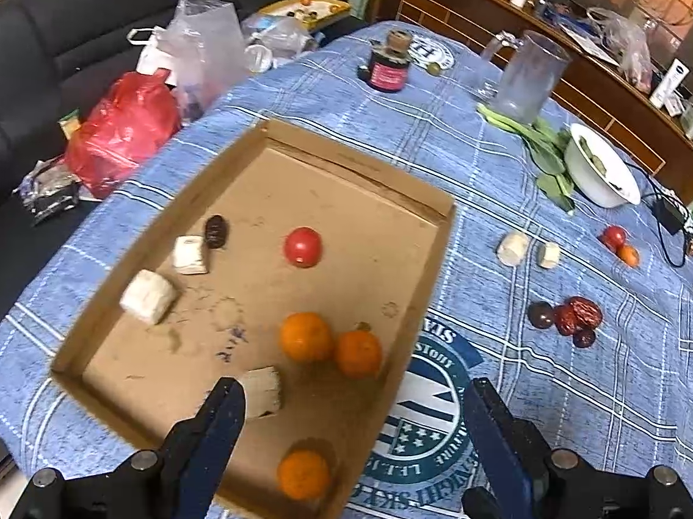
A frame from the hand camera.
Input: Looking at the gripper camera image, is the orange near (306, 336) wider than 57 millimetres?
Output: no
Input: Someone wants to drag the white bowl near (612, 190) to the red bag near (137, 116). Do they drag it right or left in the picture?
Output: left
Input: In the image, is the shallow cardboard tray near (384, 223) down or up with respect to the orange near (306, 336)?
Output: up
Input: Toward the orange near (306, 336), does the red bag near (137, 116) need to move up or down in the image?
Output: down
Input: In the wrist camera image, does the white bowl near (612, 190) need to be moved right or left to be at the red tomato near (303, 245)?
Output: left
Input: Taking the orange near (306, 336) as the fixed target, in which direction, right or left, must the white bowl near (612, 190) travel within the frame?
Output: left
Input: Given that the white bowl near (612, 190) won't move, must the shallow cardboard tray near (384, 223) go left or right to reach it?
Output: right
